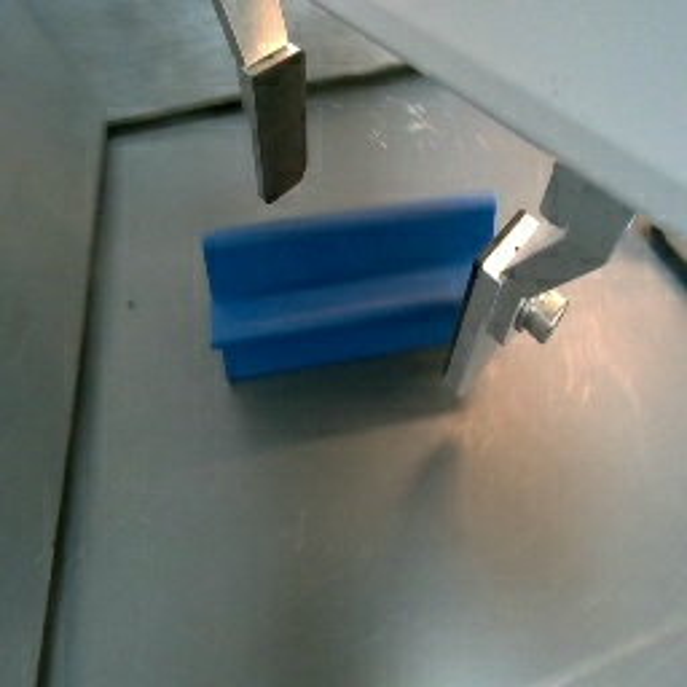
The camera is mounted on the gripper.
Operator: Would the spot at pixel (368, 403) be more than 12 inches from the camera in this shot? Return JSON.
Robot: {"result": false}
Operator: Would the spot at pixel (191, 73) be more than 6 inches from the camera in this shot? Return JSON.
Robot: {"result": true}
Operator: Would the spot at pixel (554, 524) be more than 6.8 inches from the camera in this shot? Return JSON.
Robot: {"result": false}
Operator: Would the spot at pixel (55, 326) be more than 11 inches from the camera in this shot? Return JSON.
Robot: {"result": false}
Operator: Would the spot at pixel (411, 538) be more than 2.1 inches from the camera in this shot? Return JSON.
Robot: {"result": true}
